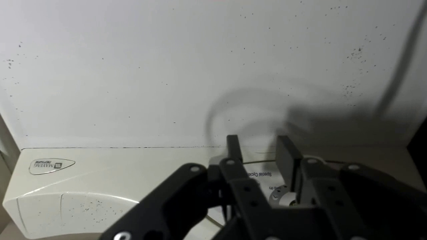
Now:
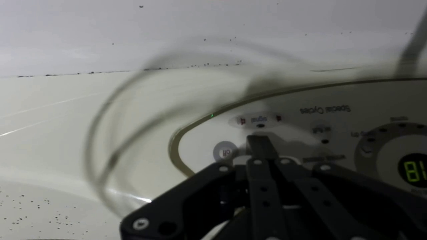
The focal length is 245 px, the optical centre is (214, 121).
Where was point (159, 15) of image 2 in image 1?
[182, 126]
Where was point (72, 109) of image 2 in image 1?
[136, 166]
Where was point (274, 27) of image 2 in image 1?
[236, 132]
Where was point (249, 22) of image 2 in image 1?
[224, 129]
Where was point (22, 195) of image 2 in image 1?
[110, 207]
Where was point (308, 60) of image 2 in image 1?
[254, 146]
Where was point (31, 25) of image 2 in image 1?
[123, 127]
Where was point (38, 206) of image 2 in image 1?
[115, 213]
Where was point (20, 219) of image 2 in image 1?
[102, 219]
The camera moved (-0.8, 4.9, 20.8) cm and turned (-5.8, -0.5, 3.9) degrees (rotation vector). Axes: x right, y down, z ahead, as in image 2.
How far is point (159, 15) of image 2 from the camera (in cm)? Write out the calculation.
Same point in image 1: (182, 126)
Lens distortion: small
Corrected for the turn = (182, 126) rotated by (5.8, 0.5, -3.9) degrees = (184, 103)
Shift in y = 103 - 15 = 88 px
Pixels from centre = 103 - 121 = -18 px
Depth = (focal length × move down - pixels from centre × move ahead) / shift = (245 × 4.9 - (-18) × 20.8) / 88 = (1200.5 - (-374.4)) / 88 = 1574.9 / 88 = 17.9 cm
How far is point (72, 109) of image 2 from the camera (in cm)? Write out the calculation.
Same point in image 1: (136, 166)
Lens distortion: small
Corrected for the turn = (136, 166) rotated by (5.8, 0.5, -3.9) degrees = (142, 146)
Shift in x = 142 - 72 = 70 px
Pixels from centre = 142 - 214 = -72 px
Depth = (focal length × move right - pixels from centre × move ahead) / shift = (245 × (-0.8) - (-72) × 20.8) / 70 = (-196 - (-1497.6)) / 70 = 1301.6 / 70 = 18.6 cm
